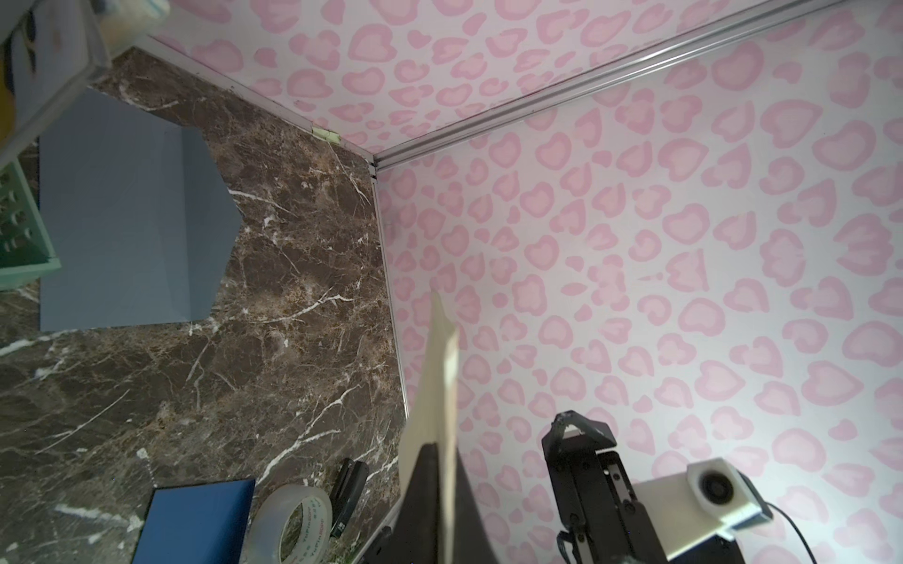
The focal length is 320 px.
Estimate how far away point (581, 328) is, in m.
0.671
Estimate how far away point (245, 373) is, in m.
0.408
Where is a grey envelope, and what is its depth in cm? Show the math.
Location: (131, 220)
Endpoints: (139, 109), (141, 324)
Size in pixels = √((141 - 139)² + (324 - 109)²) = 215 px
Physical size ≈ 21.8 cm
Depth = focal length × physical size / size in pixels = 320 × 21.8 / 215 = 32.4 cm
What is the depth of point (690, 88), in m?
0.564
